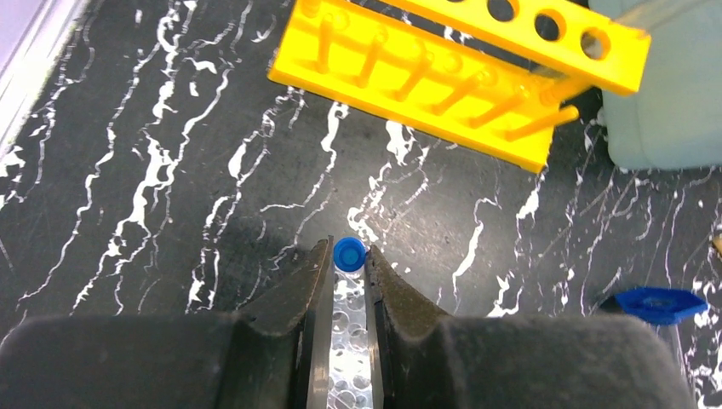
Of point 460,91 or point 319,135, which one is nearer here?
point 460,91

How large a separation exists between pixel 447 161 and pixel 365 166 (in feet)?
0.224

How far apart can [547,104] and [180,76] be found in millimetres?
293

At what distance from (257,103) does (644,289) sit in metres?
0.360

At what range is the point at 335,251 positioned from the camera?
134mm

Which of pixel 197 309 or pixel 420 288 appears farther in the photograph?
pixel 420 288

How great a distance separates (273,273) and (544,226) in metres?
0.227

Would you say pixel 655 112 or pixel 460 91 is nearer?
pixel 460 91

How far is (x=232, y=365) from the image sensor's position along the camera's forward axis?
0.108 ft

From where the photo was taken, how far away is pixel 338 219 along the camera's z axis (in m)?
0.288

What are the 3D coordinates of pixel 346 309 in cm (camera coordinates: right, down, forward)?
(-0.6, 7.7, 28.0)

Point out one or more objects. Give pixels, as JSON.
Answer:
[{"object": "yellow holed tube rack", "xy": [460, 77]}, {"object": "clear blue-capped tube", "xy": [348, 254]}]

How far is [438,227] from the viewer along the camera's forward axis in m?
0.298

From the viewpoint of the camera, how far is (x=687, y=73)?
0.237 metres

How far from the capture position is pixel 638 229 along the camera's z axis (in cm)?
32.2

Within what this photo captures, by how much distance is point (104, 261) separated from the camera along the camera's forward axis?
264mm

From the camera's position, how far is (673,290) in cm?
29.9

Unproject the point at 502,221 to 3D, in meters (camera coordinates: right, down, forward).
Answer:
(0.124, 0.011, 0.306)
